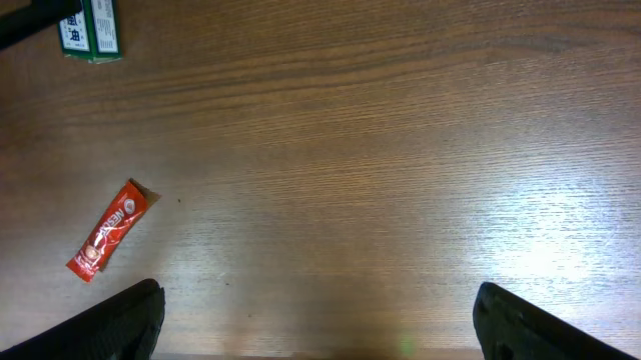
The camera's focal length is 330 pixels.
Q1. Project the fingertip-to-green box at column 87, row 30 vector onto the approach axis: how long is it?
A1. The approach depth from the fingertips to the green box is about 20.2cm.

Q2. How far is the green box displaced sideways from the gripper fingers?
A2. Centering the tool tip on the green box calls for a sideways translation of 18.0cm left.

Q3. how far is the green box off the gripper line vertically in the hand cam
A3. In the gripper's frame, the green box sits relative to its pointing line, up or down, at 7.3cm up.

